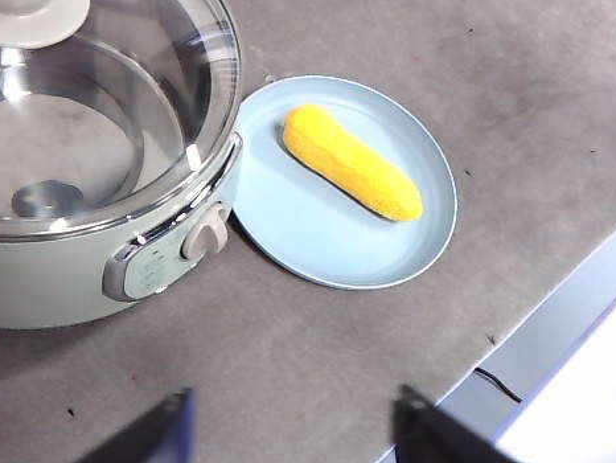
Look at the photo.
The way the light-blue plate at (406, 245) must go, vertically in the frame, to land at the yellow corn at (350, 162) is up.
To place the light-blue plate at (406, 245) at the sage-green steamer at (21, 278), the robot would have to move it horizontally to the left in the image.
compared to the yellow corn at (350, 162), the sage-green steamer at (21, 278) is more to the left in this shot.
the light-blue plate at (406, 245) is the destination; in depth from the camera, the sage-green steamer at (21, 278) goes farther
